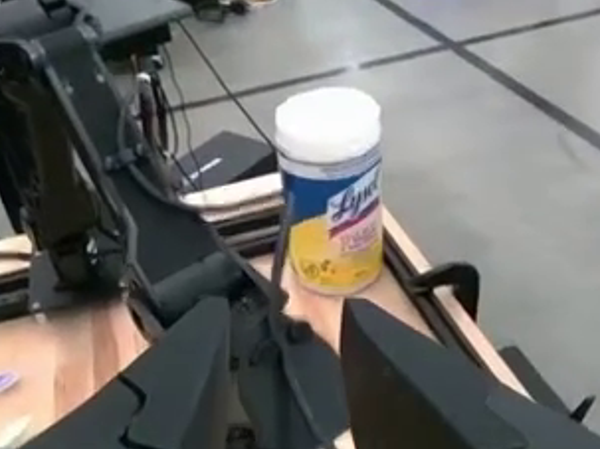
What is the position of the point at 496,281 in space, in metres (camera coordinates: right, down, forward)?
(0.583, 0.173, 2.029)

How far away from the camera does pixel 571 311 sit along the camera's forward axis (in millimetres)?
1912

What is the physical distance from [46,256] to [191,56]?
3.094 meters

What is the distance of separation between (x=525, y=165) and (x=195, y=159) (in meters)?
1.246

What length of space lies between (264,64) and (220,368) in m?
3.553

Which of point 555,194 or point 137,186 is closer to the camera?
point 137,186

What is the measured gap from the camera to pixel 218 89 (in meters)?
3.295

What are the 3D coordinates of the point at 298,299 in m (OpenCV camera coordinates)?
(-0.005, 0.087, 0.754)

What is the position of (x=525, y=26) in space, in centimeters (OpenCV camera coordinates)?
(119.3, -106.2, 358.4)

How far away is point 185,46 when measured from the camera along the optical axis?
3.845 meters

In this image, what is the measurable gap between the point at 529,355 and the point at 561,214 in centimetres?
67.3

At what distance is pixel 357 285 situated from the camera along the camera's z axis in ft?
2.452

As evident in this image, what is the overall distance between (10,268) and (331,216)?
44.9cm

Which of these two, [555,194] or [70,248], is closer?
[70,248]

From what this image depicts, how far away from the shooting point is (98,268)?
77.3cm

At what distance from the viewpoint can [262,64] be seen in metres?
3.521

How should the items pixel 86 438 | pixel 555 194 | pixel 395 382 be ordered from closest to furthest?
pixel 86 438 → pixel 395 382 → pixel 555 194

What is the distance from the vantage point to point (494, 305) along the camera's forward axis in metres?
1.952

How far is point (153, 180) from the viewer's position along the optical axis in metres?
0.419

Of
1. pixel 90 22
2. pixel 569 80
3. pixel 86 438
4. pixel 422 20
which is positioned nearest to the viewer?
pixel 86 438

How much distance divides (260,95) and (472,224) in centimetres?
137.5

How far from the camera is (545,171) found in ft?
8.189

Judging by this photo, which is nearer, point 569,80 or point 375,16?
point 569,80
